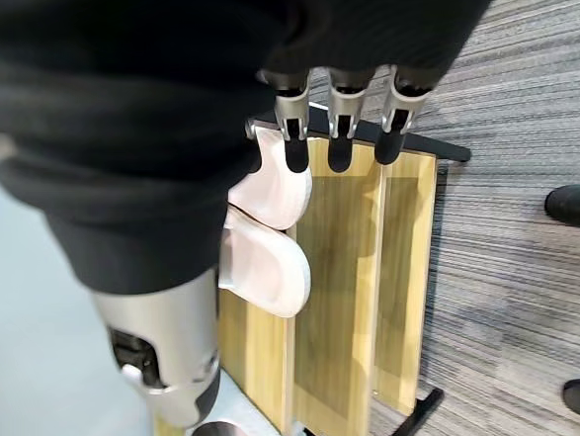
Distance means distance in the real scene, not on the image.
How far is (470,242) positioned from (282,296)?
46.3cm

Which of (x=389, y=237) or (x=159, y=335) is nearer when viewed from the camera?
(x=159, y=335)

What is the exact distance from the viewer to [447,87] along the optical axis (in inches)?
23.96

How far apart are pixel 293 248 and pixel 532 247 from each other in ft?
1.559

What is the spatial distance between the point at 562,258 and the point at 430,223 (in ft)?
0.669

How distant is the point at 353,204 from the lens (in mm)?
451

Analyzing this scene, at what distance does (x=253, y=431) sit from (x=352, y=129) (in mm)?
353

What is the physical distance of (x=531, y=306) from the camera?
0.539 m

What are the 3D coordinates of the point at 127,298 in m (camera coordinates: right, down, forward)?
(-0.032, 0.016, 0.060)

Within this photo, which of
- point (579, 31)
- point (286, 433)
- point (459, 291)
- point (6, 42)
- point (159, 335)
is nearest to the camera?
point (6, 42)

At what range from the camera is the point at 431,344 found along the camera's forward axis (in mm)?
659

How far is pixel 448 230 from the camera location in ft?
2.049

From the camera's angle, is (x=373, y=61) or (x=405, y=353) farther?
(x=405, y=353)

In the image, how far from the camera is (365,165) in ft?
1.429

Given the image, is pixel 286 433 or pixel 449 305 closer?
pixel 286 433

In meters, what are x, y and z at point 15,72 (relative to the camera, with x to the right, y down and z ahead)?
(-0.035, -0.018, 0.038)

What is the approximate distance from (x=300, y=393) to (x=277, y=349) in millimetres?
262

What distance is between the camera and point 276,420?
35.6cm

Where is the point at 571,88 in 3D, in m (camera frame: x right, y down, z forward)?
(0.433, -0.199, 0.488)

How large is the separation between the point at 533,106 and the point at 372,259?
1.245 ft

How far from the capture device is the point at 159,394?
0.076 meters

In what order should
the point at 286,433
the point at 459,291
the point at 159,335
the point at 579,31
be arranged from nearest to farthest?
the point at 159,335
the point at 286,433
the point at 579,31
the point at 459,291

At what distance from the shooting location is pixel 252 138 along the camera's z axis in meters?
0.069
